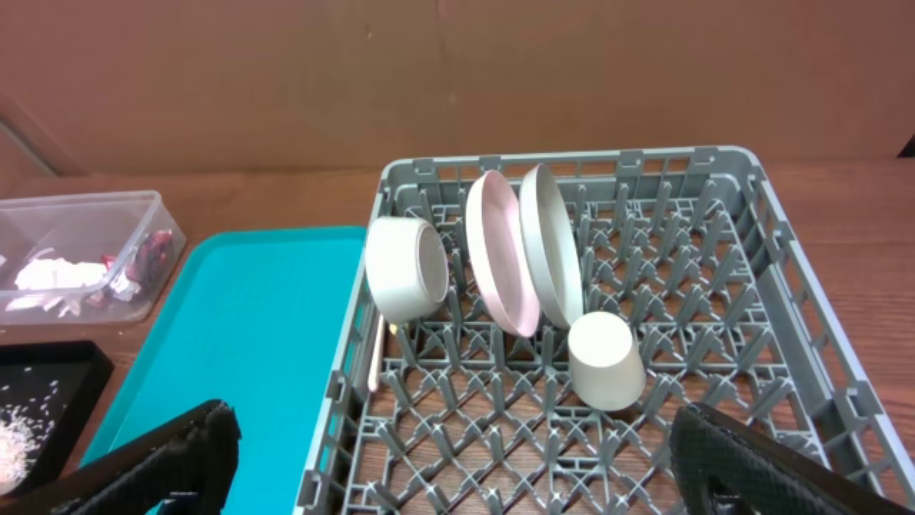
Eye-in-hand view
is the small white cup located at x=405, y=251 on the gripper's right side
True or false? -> False
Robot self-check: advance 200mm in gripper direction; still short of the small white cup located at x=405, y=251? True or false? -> True
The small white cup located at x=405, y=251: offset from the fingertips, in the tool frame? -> Left: 49mm, then down: 112mm, then forward: 340mm
